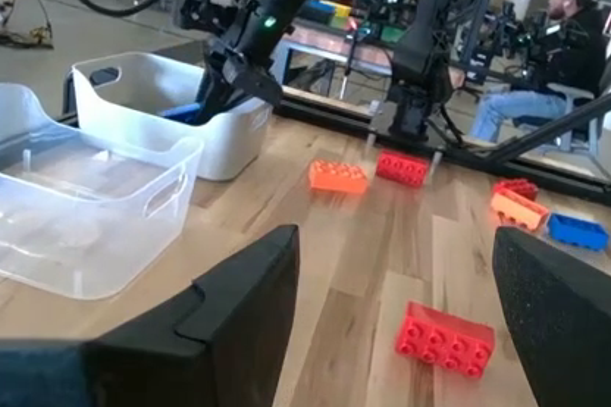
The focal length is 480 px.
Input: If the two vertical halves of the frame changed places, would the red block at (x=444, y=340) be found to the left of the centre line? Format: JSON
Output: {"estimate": "yes"}
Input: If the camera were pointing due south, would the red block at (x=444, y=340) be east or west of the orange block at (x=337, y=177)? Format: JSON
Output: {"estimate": "west"}
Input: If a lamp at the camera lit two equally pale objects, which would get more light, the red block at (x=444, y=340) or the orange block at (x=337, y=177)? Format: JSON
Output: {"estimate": "the red block"}
